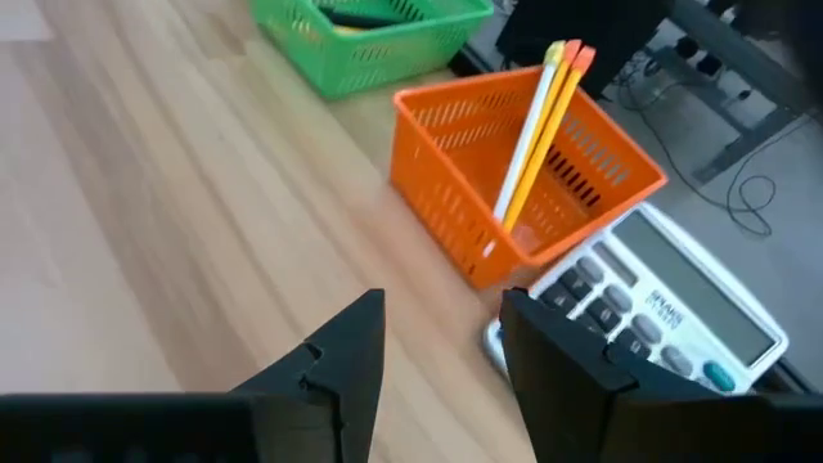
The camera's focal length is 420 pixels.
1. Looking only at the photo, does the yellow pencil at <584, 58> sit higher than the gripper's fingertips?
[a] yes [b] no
a
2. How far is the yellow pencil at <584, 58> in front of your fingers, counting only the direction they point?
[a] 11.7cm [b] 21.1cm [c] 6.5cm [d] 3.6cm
b
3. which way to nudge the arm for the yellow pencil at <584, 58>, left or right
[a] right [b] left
a
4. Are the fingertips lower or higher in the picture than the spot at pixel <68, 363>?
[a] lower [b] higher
b
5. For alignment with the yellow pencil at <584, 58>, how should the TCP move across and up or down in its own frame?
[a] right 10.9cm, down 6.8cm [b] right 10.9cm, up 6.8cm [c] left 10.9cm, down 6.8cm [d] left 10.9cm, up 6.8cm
b
